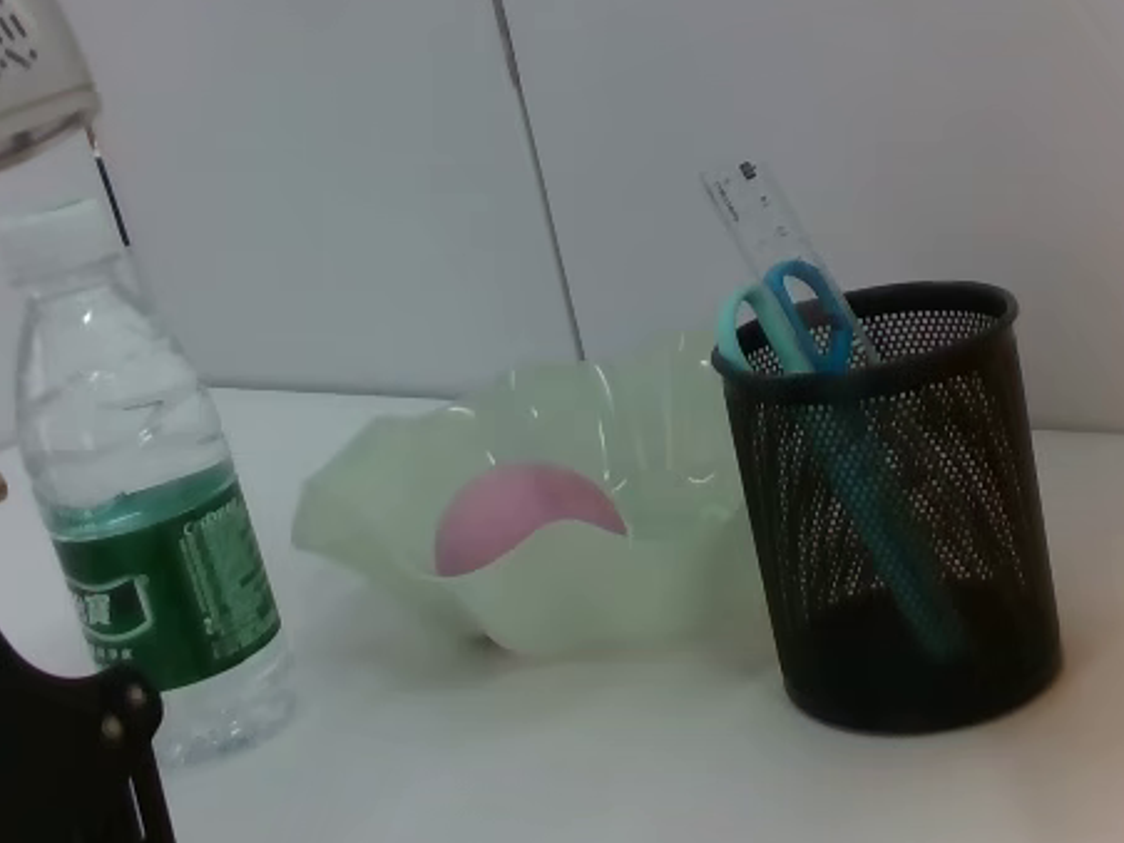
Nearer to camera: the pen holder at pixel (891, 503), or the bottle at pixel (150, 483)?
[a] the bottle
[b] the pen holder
[b]
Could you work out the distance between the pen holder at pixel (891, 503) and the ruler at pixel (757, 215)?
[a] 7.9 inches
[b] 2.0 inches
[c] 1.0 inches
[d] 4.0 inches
[d]
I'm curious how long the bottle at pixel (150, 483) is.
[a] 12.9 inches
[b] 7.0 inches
[b]
